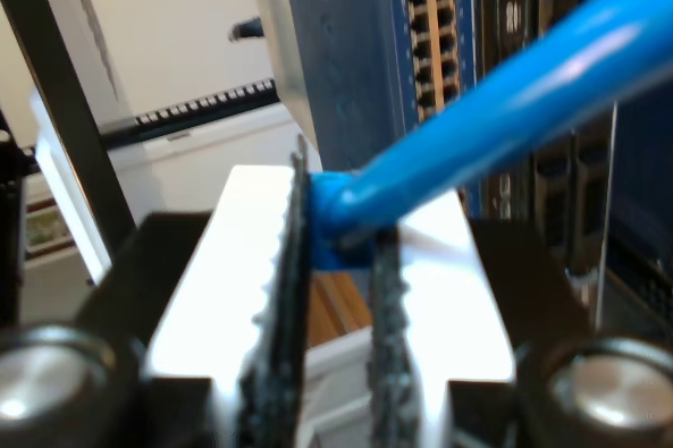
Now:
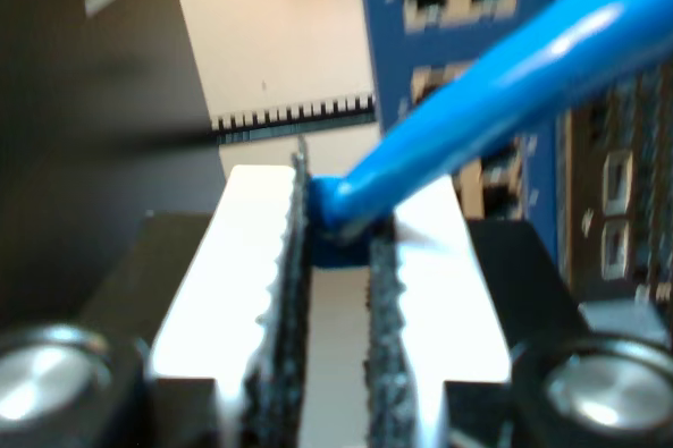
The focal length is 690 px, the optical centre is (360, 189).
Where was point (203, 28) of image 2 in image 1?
out of view
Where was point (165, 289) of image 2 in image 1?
on the gripper
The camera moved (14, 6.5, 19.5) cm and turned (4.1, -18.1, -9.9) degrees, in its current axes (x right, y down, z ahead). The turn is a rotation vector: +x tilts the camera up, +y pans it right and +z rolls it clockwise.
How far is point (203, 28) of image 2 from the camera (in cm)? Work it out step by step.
Match in image 1: out of view, so can't triangulate
Depth: about 218.4 cm
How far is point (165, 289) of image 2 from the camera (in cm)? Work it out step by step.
Match in image 1: it moves with the camera, so can't triangulate
Depth: about 7.8 cm
